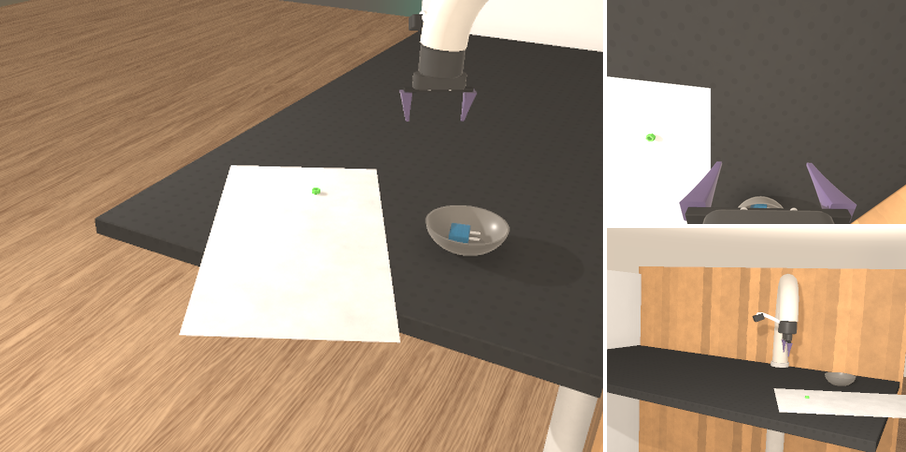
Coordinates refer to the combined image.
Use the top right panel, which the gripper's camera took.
Looking at this photo, what's the depth of point [697, 25]? Use centimeters. No need to be exact. Write numbers in words.
Twenty-one centimetres
Seen from the camera, which is farther off, point [790, 198] or the nut near [649, 138]?
Point [790, 198]
How far apart, point to point, are point [620, 105] and the nut near [649, 138]? Use centimeters. No need to be exact. Write numbers in words.
Seven centimetres
Determine whether point [651, 132] is located at a distance greater than 11 centimetres from the camera. Return a boolean.
True
Point [620, 105] — depth? Use centimeters. No need to be exact. Write numbers in words.
Twenty-five centimetres
From this vantage point, how far off is point [732, 22]? Use centimeters. No need to be exact. Write numbers in words.
Twenty-one centimetres
